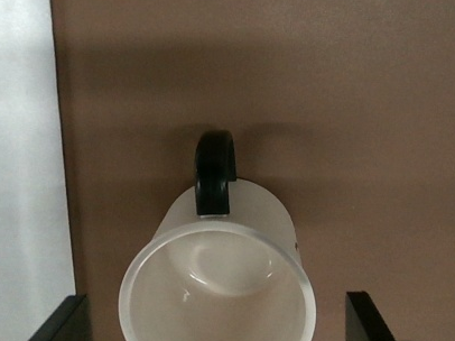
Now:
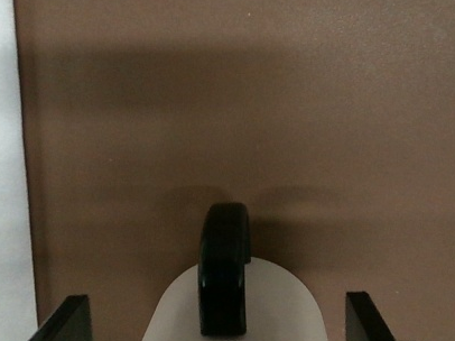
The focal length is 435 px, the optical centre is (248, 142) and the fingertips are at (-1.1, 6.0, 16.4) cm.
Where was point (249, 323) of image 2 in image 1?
[232, 211]
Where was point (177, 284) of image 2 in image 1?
[179, 201]
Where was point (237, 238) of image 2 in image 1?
[221, 150]
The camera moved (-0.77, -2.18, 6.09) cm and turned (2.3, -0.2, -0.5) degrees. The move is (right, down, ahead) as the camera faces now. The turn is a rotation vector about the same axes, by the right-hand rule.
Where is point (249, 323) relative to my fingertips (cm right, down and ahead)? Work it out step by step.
Match in image 1: (232, 211)
Lens distortion: small
Corrected for the turn = (232, 211) rotated by (-2.3, 0.2, 0.5) degrees = (233, 229)
Disparity in y = 229 - 323 = -94 px
Pixels from centre = 229 - 142 = 87 px
Depth = (focal length · move down - pixels from centre · move ahead) / disparity = (435 · (-2.18) - 87 · 6.09) / (-94) = (-948.3 - 529.83) / (-94) = -1478.13 / (-94) = 15.7 cm
Right of the camera = (x - centre x) · depth / focal length = (249 - 248) · 15.7 / 435 = 0.0 cm
Down from the camera = (y - centre y) · depth / focal length = (323 - 142) · 15.7 / 435 = 6.5 cm
Offset = (right, down, depth) - fingertips = (0.0, 6.5, 15.7) - (-1.1, 6.0, 16.4) = (1.1, 0.5, -0.7) cm
Between the fingers? yes
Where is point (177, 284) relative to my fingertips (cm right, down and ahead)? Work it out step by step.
Match in image 1: (179, 201)
Lens distortion: small
Corrected for the turn = (179, 201) rotated by (-2.3, 0.2, 0.5) degrees = (180, 218)
Disparity in y = 218 - 284 = -66 px
Pixels from centre = 218 - 142 = 76 px
Depth = (focal length · move down - pixels from centre · move ahead) / disparity = (435 · (-2.18) - 76 · 6.09) / (-66) = (-948.3 - 462.84) / (-66) = -1411.14 / (-66) = 21.4 cm
Right of the camera = (x - centre x) · depth / focal length = (177 - 248) · 21.4 / 435 = -3.5 cm
Down from the camera = (y - centre y) · depth / focal length = (284 - 142) · 21.4 / 435 = 7.0 cm
Offset = (right, down, depth) - fingertips = (-3.5, 7.0, 21.4) - (-1.1, 6.0, 16.4) = (-2.4, 1.0, 5.0) cm
Between the fingers? no
